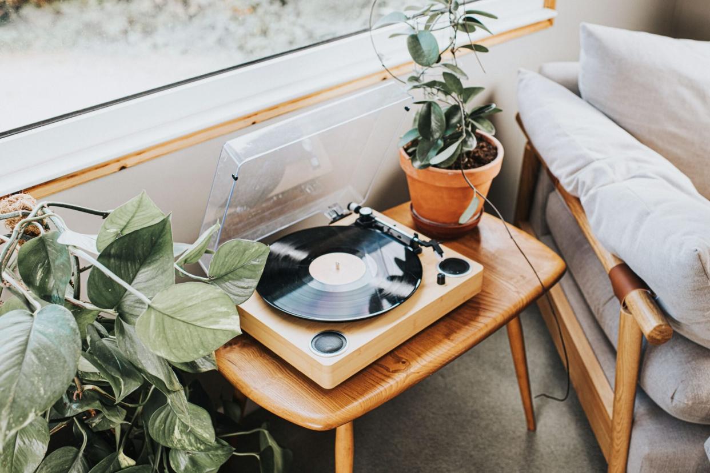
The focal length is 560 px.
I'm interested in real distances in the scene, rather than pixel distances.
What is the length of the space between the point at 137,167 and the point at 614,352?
1.11 metres

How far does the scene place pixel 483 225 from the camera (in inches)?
49.0

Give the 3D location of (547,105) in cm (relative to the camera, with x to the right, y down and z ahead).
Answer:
(45, -30, 130)

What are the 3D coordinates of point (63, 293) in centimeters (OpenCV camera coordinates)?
(-33, 6, 63)

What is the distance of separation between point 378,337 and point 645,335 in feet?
1.52

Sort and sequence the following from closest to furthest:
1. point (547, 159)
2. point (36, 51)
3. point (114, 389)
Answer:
point (114, 389) < point (36, 51) < point (547, 159)

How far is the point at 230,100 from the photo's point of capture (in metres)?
1.21

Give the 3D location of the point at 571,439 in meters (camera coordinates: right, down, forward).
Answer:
(0.56, 0.52, 1.44)

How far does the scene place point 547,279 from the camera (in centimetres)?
108

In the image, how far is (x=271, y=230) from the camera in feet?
3.87

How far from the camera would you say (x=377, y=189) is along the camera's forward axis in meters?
1.52

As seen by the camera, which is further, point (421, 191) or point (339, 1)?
point (339, 1)

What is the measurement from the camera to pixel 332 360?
833mm

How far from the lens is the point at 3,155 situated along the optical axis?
98cm

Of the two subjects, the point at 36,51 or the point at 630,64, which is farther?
the point at 630,64

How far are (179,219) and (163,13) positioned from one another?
43 cm

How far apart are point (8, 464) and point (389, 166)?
1088 millimetres

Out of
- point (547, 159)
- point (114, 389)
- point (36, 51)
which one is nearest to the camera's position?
point (114, 389)

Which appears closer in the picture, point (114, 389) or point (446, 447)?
point (114, 389)

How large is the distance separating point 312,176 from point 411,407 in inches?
29.5

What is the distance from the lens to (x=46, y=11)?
103 centimetres

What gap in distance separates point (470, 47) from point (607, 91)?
0.40 metres

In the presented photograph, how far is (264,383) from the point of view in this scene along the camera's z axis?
90cm
